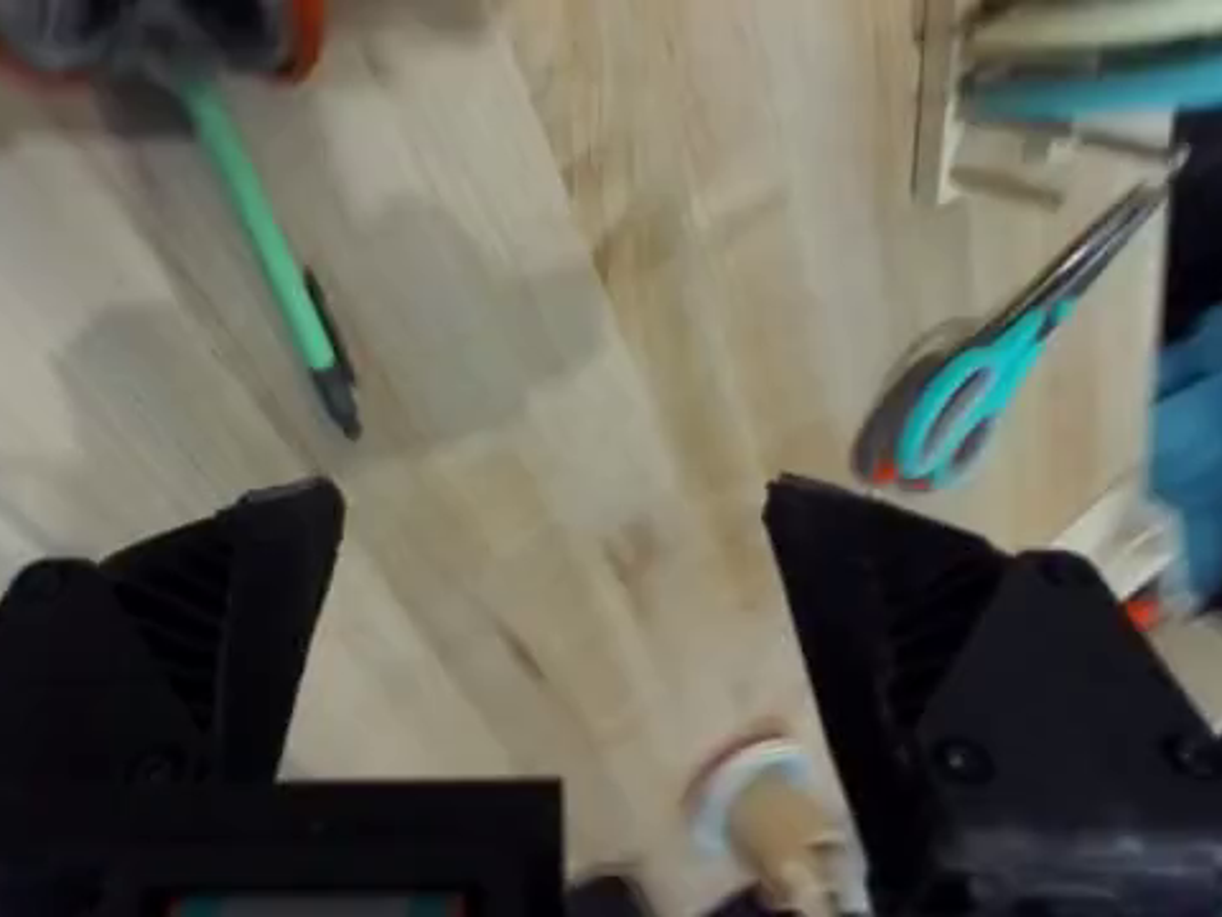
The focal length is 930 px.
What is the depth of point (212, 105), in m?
0.277
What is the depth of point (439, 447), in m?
0.375
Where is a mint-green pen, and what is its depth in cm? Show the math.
Location: (291, 281)
Edges: (197, 79), (361, 433)
Apparent span = √((361 - 197)² + (433 - 79)²) = 390 px
Physical span ≈ 13.1 cm
Depth = focal length × physical span / apparent span = 930 × 13.1 / 390 = 31.2 cm
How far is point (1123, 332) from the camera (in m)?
0.546
